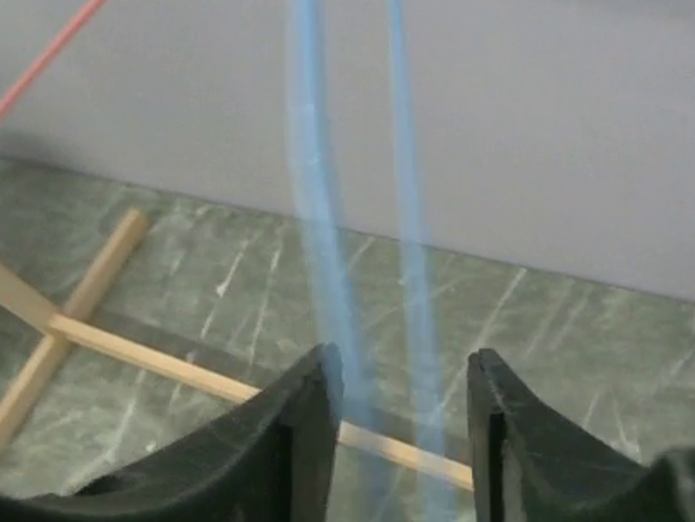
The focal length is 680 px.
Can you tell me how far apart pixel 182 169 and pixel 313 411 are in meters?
0.60

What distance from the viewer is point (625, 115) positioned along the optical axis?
16.33 inches

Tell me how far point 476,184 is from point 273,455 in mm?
467

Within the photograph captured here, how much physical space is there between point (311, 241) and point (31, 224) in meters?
0.30

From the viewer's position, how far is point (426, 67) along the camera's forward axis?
0.44 metres

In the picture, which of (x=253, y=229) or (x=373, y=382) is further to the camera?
(x=253, y=229)

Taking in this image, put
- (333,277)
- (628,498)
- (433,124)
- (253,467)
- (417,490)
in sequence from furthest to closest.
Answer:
(333,277) → (417,490) → (433,124) → (253,467) → (628,498)

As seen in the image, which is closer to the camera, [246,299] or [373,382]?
[373,382]

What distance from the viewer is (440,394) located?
0.57 meters

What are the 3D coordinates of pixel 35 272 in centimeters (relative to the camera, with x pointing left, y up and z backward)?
(31.1, -1.2, -71.8)

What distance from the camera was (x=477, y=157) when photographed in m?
0.51

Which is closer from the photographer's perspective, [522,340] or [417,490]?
[417,490]

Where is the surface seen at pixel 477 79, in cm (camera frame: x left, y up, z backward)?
(-8.5, 11.8, -43.6)

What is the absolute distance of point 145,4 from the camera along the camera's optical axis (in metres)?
0.49

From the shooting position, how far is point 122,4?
1.650 ft

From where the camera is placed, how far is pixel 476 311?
1.988ft

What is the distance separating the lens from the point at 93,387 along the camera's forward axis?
641 mm

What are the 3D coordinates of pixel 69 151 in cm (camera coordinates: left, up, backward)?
(28.8, 11.3, -74.4)

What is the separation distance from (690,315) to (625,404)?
0.343 ft

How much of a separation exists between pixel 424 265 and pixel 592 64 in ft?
0.94

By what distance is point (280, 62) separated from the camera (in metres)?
0.50

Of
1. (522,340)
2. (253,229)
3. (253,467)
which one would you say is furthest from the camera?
(253,229)

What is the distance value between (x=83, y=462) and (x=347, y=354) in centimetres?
24.4
